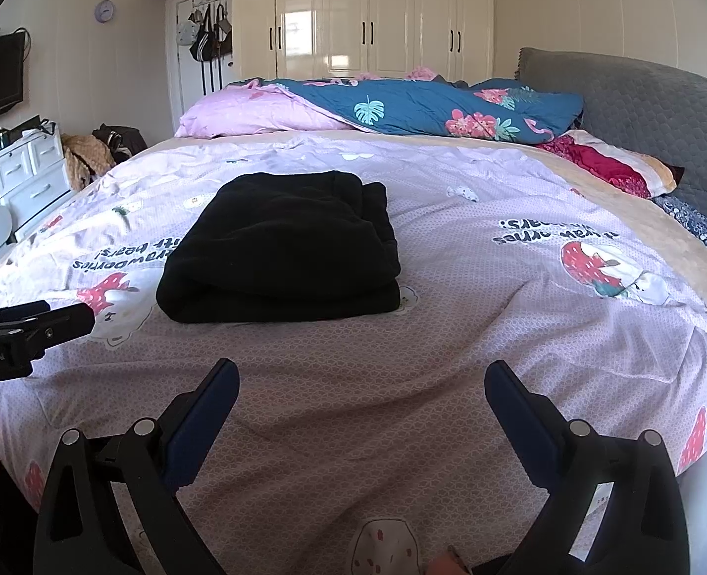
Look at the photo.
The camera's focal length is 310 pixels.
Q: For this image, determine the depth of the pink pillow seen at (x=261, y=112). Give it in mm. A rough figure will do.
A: Approx. 1071 millimetres
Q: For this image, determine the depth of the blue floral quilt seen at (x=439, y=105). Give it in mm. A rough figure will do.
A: Approx. 906 millimetres
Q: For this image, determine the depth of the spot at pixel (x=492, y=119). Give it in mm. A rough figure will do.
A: Approx. 916 millimetres
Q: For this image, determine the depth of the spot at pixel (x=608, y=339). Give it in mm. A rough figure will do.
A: Approx. 184 millimetres
